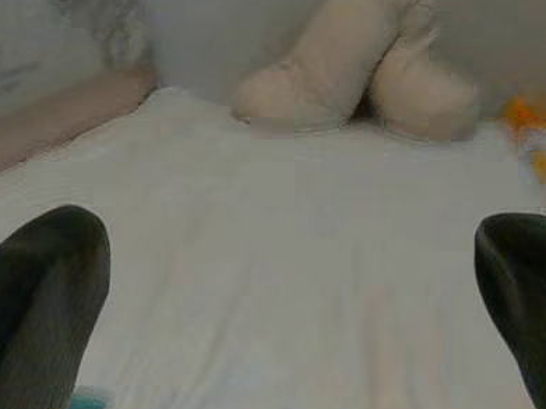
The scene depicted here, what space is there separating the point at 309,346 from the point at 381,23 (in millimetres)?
692

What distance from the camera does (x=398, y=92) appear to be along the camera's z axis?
1.00 metres

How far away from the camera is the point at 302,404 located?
0.41 meters

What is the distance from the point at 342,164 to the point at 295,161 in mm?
68

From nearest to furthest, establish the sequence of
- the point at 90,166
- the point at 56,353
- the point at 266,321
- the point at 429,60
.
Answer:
the point at 56,353
the point at 266,321
the point at 90,166
the point at 429,60

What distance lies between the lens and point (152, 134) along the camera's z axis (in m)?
0.89

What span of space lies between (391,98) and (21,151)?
2.049ft

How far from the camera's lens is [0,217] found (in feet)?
2.12

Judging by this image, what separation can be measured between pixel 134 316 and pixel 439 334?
0.26 m

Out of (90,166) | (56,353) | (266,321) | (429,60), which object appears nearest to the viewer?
(56,353)

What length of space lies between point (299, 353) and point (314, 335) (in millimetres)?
27

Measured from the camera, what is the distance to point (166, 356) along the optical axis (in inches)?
17.40

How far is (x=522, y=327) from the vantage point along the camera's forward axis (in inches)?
3.55

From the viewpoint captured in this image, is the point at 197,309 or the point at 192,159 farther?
the point at 192,159

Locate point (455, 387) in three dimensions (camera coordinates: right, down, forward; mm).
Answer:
(134, 134, 425)

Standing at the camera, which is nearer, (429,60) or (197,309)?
(197,309)

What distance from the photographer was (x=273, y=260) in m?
0.58

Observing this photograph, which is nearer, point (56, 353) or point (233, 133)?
point (56, 353)

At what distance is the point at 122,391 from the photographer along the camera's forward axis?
406 millimetres

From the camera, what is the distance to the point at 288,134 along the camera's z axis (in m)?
0.90

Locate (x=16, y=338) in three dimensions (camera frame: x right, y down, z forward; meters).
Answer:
(-0.029, 0.015, 0.064)

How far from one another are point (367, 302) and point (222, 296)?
5.20 inches

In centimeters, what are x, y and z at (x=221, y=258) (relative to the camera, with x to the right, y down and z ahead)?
(-5.2, 5.5, 57.6)
